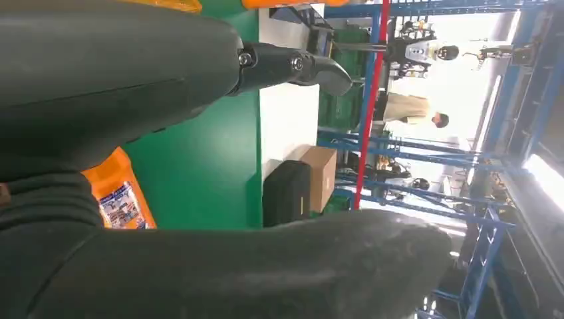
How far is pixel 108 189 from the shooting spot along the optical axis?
0.355 m

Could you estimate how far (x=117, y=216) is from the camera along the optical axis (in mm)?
376

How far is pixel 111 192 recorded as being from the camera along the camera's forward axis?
36.0cm
